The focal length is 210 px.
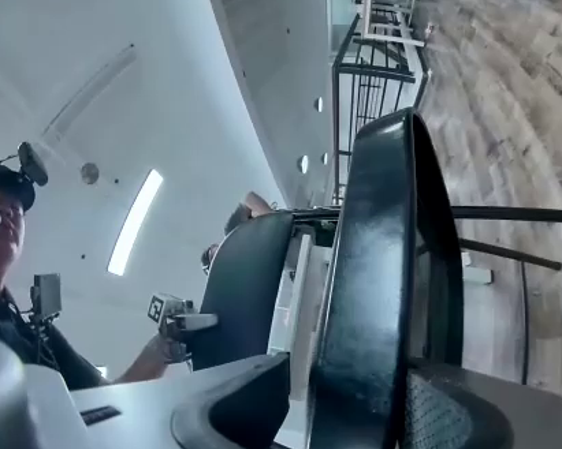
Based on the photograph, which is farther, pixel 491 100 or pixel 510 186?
pixel 491 100

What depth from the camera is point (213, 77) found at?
95.95 inches

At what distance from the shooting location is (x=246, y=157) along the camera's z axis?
3633mm

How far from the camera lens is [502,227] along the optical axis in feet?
1.616

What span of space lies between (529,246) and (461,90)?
1117 millimetres

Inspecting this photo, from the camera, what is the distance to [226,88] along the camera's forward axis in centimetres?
253.9

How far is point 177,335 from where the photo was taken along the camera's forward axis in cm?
42.7

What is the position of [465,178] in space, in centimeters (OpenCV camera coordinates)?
(94.4, -28.7, 81.7)

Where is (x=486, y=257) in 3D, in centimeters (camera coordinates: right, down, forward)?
(81.7, 11.0, 56.9)

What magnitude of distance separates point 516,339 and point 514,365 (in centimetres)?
8.6

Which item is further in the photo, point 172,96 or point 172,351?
point 172,96

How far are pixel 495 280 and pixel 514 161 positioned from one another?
46.8 cm

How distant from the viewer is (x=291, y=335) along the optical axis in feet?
1.953

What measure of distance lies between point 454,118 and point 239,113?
2.633m

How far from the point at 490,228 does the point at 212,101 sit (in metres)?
3.339

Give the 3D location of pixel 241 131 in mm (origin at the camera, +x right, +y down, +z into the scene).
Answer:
(-632, -1397, 3154)

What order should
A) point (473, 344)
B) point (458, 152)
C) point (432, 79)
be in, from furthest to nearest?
point (432, 79), point (458, 152), point (473, 344)

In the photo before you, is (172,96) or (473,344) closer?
(473,344)

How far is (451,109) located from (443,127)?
155mm

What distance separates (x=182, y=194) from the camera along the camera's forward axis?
3749 millimetres

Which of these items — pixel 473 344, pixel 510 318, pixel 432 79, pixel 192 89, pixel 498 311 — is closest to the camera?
pixel 510 318

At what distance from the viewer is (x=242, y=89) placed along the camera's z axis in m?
2.542

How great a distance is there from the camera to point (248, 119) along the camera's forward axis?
290.6 centimetres
